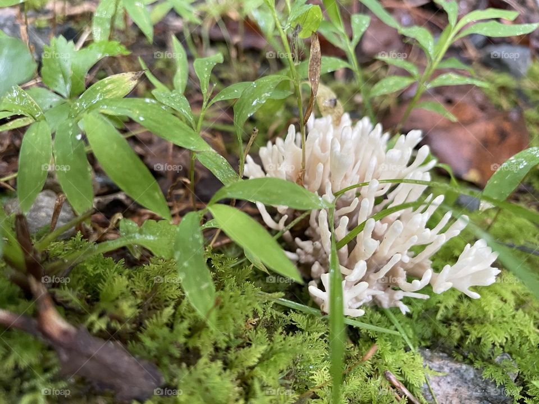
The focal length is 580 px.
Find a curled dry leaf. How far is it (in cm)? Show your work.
Position in the image: (313, 74)
Edge pixels: (305, 124), (315, 32)
Size in the image = √((315 − 305)² + (124 − 32)²) = 93 px
Real size ≈ 3.2 cm
Depth = focal length × real size / size in the image = 580 × 3.2 / 93 = 20.0 cm
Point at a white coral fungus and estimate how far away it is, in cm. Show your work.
Position in the image: (379, 239)
Edge pixels: (278, 138), (476, 298)
Size in the image = √((476 − 278)² + (298 − 138)²) = 255 px
Real size ≈ 9.8 cm
Depth = focal length × real size / size in the image = 580 × 9.8 / 255 = 22.3 cm
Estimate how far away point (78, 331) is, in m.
0.161
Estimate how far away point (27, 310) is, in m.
0.164
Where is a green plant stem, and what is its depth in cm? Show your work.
Position in the image: (295, 83)
Edge pixels: (273, 6), (302, 181)
Size in the image = √((302 − 273)² + (181 − 6)²) = 177 px
Real size ≈ 6.2 cm
Depth = focal length × real size / size in the image = 580 × 6.2 / 177 = 20.3 cm
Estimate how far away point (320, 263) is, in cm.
23.1
